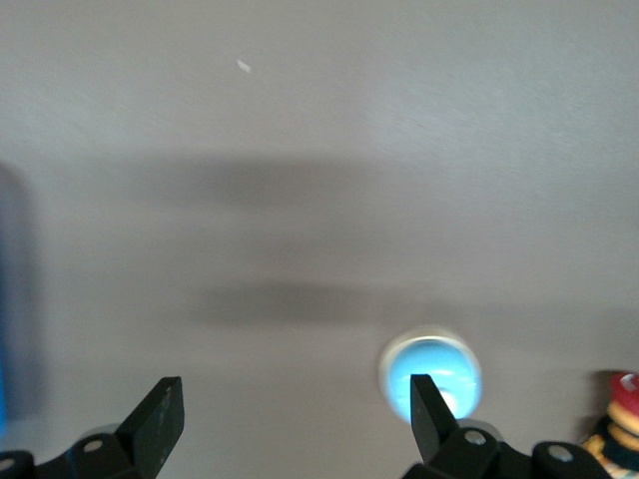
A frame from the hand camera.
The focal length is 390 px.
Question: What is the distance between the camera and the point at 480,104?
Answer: Roughly 23.1 cm.

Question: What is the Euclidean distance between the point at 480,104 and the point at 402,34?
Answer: Roughly 6.2 cm.

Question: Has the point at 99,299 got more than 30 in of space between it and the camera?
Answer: No.

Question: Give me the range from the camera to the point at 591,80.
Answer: Roughly 22.1 cm.

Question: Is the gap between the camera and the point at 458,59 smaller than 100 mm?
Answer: No.

